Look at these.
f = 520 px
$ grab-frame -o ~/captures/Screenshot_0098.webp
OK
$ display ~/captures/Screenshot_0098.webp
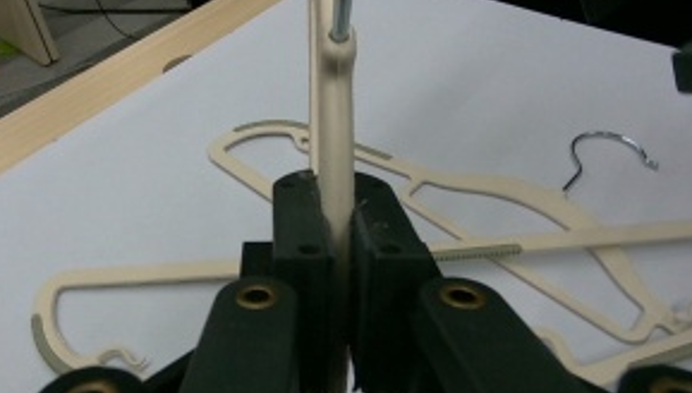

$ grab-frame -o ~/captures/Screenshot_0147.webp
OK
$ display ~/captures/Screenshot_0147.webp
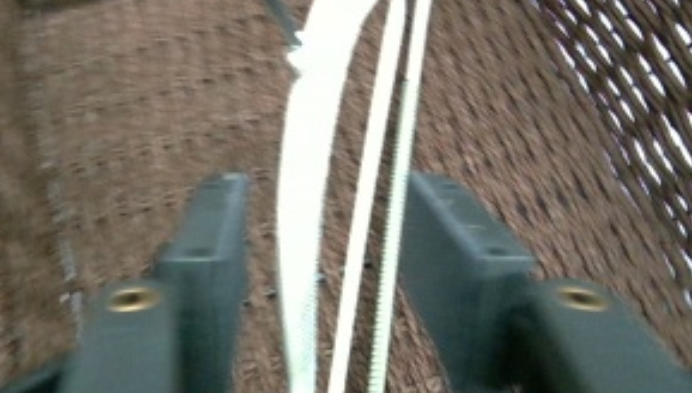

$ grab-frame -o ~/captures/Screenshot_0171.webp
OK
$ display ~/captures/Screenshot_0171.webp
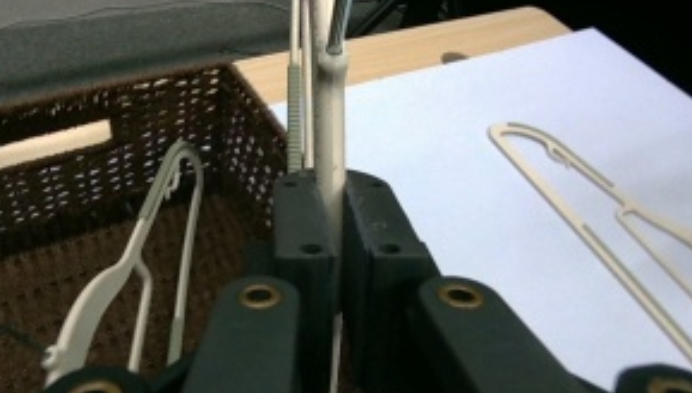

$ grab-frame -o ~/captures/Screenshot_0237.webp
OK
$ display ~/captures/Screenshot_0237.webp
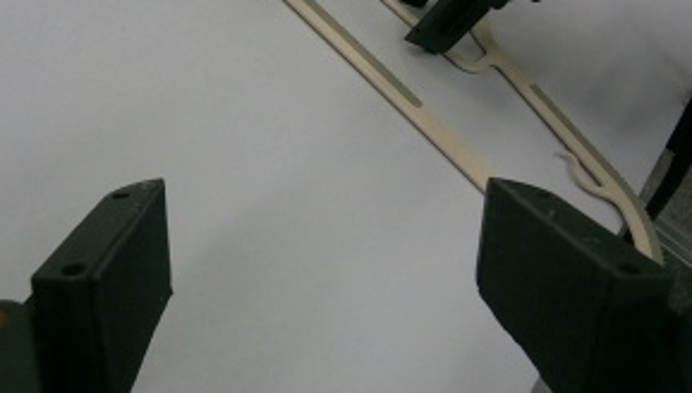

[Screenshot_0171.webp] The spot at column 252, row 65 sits 574 millimetres from the camera.
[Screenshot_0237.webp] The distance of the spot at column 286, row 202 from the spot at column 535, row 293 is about 138 millimetres.
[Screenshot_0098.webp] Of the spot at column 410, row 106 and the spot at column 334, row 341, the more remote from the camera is the spot at column 410, row 106.
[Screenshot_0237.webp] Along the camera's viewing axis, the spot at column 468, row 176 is 256 millimetres out.
